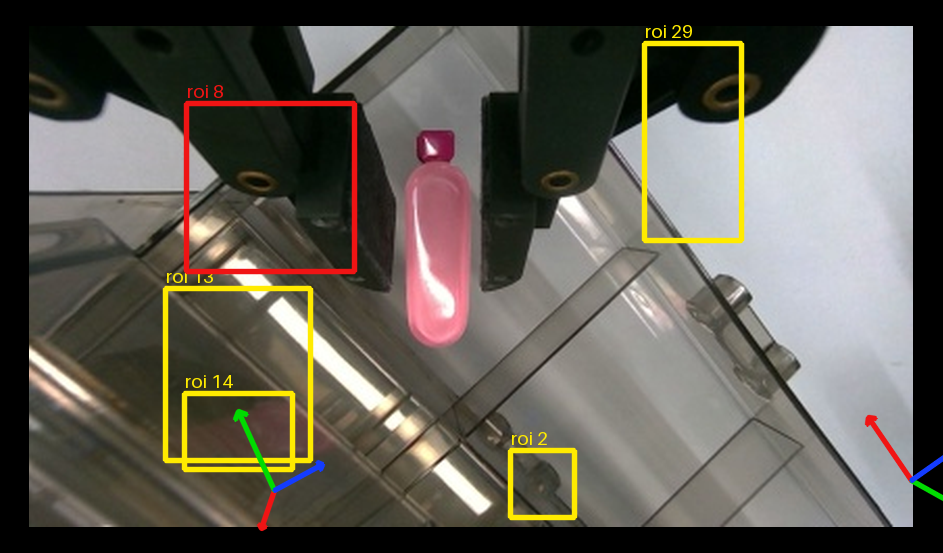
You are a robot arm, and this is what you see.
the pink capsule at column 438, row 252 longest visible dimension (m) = 0.04
